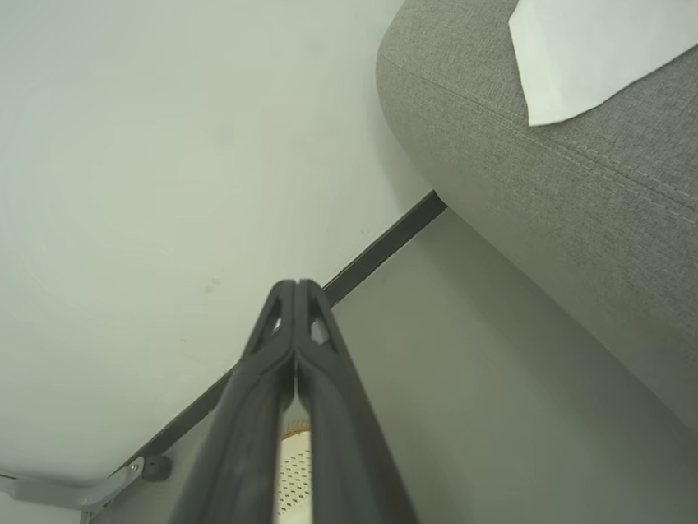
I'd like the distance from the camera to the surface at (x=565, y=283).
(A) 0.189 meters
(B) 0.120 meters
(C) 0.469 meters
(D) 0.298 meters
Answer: D
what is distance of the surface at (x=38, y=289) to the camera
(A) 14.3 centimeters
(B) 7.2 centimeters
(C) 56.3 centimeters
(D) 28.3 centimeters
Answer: C
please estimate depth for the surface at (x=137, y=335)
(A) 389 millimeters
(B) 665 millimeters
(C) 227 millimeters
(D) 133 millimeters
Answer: B
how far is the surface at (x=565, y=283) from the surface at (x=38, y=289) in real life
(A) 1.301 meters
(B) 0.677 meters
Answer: B
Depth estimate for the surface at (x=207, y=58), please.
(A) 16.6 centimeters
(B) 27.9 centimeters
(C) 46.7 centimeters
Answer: C
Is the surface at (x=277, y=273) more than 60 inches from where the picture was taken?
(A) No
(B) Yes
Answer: A
